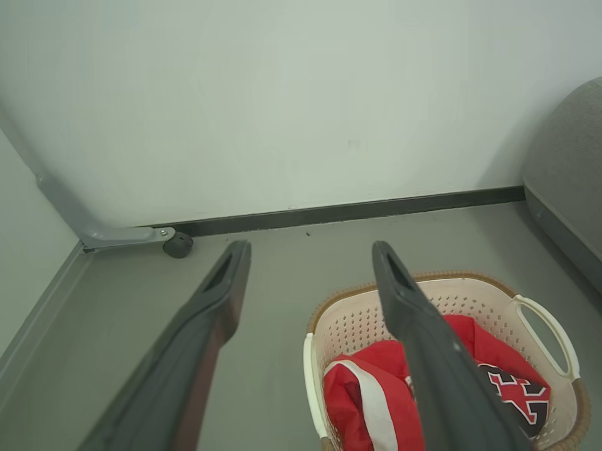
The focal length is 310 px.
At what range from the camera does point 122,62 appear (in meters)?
0.511

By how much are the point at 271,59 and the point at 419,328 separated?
1.792ft

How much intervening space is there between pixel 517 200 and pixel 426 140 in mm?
320

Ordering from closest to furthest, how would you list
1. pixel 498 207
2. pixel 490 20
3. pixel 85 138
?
1. pixel 490 20
2. pixel 85 138
3. pixel 498 207

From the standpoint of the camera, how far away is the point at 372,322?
46.3 cm

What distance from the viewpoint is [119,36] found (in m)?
0.485

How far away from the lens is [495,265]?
60.3 centimetres

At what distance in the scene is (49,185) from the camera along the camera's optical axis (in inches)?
23.64

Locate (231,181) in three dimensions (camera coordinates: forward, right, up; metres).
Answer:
(0.672, -0.152, 0.095)

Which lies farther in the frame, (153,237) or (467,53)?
(153,237)

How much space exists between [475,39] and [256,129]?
0.416m

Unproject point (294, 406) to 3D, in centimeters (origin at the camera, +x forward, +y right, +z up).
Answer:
(45.1, -0.9, -28.1)

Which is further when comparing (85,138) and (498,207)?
(498,207)

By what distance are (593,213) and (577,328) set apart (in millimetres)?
201

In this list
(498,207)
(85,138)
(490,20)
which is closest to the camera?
(490,20)

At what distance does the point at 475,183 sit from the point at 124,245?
2.744 ft

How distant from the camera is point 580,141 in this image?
0.482 metres

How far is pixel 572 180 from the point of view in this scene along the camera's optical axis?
50.1cm

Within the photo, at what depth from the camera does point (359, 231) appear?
71.5cm

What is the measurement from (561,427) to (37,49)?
2.953 feet

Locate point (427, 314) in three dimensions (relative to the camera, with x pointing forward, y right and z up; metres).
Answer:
(0.077, 0.033, -0.024)

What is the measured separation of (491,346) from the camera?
395 millimetres

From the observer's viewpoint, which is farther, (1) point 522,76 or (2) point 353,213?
(2) point 353,213
